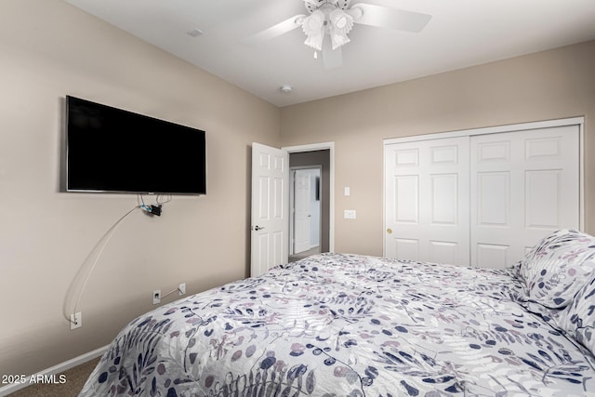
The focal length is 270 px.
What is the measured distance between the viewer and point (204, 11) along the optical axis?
2.08 m

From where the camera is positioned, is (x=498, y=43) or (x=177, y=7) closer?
(x=177, y=7)

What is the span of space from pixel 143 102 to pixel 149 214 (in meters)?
1.00

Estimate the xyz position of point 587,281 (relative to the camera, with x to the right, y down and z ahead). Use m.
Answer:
(1.09, 0.31, 1.03)

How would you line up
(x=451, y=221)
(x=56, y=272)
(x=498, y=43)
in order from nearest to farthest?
1. (x=56, y=272)
2. (x=498, y=43)
3. (x=451, y=221)

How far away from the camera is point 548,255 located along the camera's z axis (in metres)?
1.39

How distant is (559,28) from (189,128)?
11.0 ft

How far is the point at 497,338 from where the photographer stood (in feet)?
3.14

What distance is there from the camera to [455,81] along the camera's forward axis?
117 inches

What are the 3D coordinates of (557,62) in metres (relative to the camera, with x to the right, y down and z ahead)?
(2.41, -1.26, 2.54)

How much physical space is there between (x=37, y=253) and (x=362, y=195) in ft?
10.1

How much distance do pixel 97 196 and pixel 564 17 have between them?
390 cm

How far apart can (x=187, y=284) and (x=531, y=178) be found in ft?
11.7

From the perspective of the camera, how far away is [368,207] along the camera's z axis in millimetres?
3469

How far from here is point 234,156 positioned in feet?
11.1

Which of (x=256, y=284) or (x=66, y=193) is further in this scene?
(x=66, y=193)

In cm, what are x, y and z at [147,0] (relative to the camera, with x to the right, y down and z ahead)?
(-109, -143, 198)

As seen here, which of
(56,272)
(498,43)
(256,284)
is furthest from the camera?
(498,43)

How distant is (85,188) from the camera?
1998mm

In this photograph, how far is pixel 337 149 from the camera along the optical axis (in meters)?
3.68

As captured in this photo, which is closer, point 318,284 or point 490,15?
point 318,284

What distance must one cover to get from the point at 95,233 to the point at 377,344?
2.21 meters

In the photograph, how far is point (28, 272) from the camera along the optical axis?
5.91 feet
